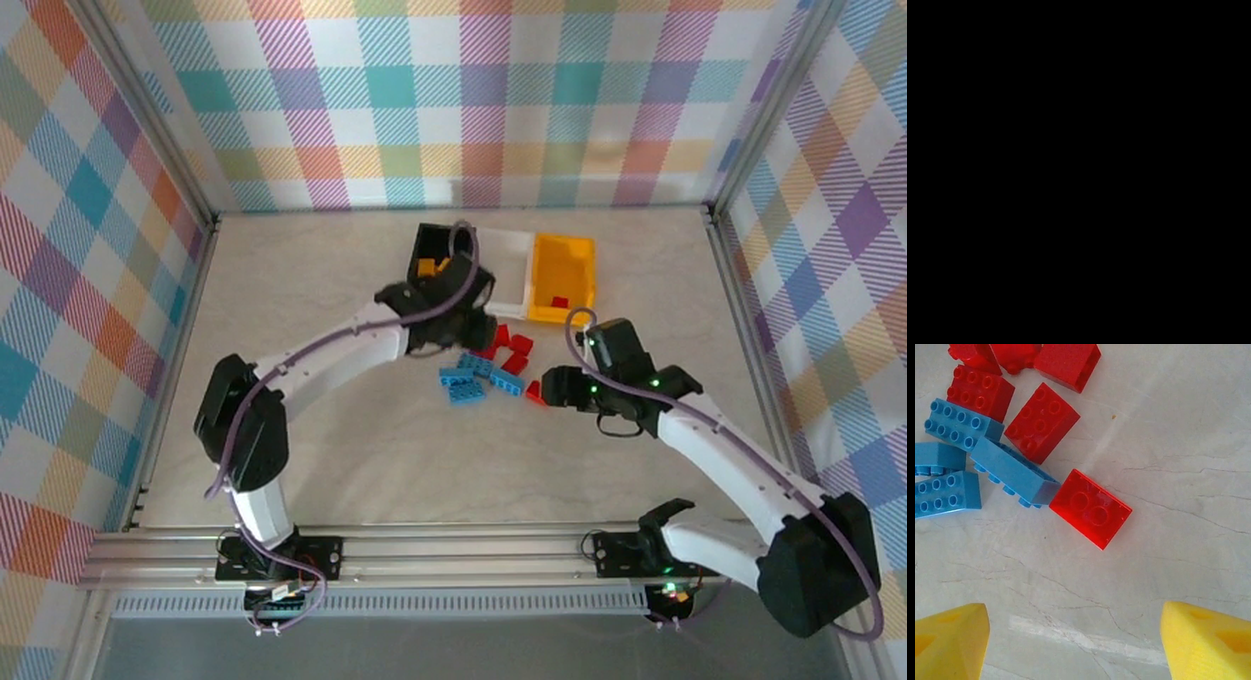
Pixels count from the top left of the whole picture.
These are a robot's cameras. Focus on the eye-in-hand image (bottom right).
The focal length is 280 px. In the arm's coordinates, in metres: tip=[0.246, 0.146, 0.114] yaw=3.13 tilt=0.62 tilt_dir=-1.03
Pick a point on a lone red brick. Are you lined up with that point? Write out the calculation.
Lone red brick: at (1091, 508)
Where the gripper would land, going straight down: (1125, 572)
Offset right in the picture ≈ -0.018 m
Offset up in the picture ≈ 0.044 m
Picture right, in the arm's axes = (cos(yaw), sin(yaw)) = (cos(3.13), sin(3.13)) = (-1.000, 0.012)
Picture up, in the arm's axes = (-sin(yaw), cos(yaw)) = (-0.012, -1.000)
Move = offset right × picture right + offset up × picture up = -0.018 × (-1.000, 0.012) + 0.044 × (-0.012, -1.000) = (0.017, -0.044) m
Goal = tip + move = (0.246, 0.146) + (0.017, -0.044) = (0.263, 0.102) m
Distance to move = √(0.017² + (-0.044)²) = 0.047 m
Lined up (within 0.02 m)? 0.047 ≥ 0.02, so no
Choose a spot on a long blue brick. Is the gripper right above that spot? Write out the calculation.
Long blue brick: at (1013, 472)
Where the gripper would land, going straight down: (1125, 572)
Offset right in the picture ≈ -0.070 m
Offset up in the picture ≈ 0.070 m
Picture right, in the arm's axes = (cos(yaw), sin(yaw)) = (cos(3.13), sin(3.13)) = (-1.000, 0.012)
Picture up, in the arm's axes = (-sin(yaw), cos(yaw)) = (-0.012, -1.000)
Move = offset right × picture right + offset up × picture up = -0.070 × (-1.000, 0.012) + 0.070 × (-0.012, -1.000) = (0.069, -0.071) m
Goal = tip + move = (0.246, 0.146) + (0.069, -0.071) = (0.315, 0.075) m
Distance to move = √(0.069² + (-0.071)²) = 0.099 m
Lined up (within 0.02 m)? 0.099 ≥ 0.02, so no
